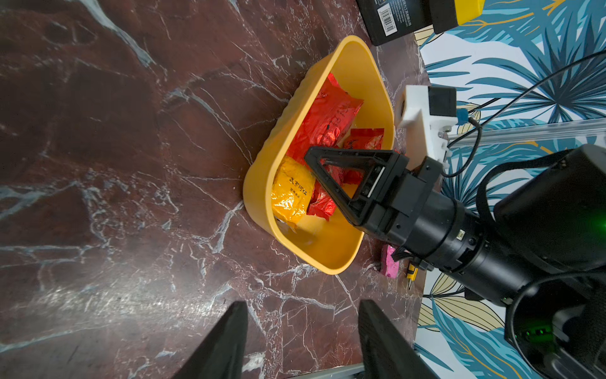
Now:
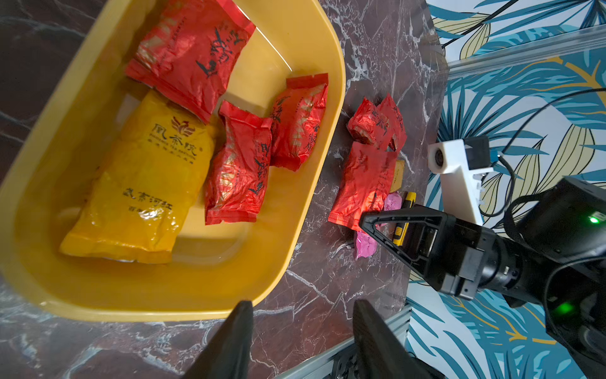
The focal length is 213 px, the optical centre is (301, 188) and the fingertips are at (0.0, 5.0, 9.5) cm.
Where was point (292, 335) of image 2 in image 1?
[331, 335]
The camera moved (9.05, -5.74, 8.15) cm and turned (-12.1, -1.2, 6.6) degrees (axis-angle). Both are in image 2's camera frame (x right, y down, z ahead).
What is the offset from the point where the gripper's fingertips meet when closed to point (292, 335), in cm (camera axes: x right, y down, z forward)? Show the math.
In image 1: (331, 335)
Lens distortion: small
With the camera's turn undone = (331, 335) rotated by (12.1, 1.2, -6.6) degrees = (345, 273)
Shift in y = 273 − 335 = -62 px
Pixels from centre = 273 − 188 = 85 px
Depth = (focal length × move down − pixels from centre × move ahead) / shift = (213 × (-5.74) − 85 × 8.15) / (-62) = (-1222.62 − 692.75) / (-62) = -1915.37 / (-62) = 30.9 cm
Right of the camera ≈ -1.4 cm
Down from the camera ≈ 20.1 cm
From the fingertips = (right, down, depth) − fingertips = (-1.4, 20.1, 30.9) − (0.0, 5.0, 9.5) = (-1.4, 15.1, 21.4) cm
Between the fingers? no
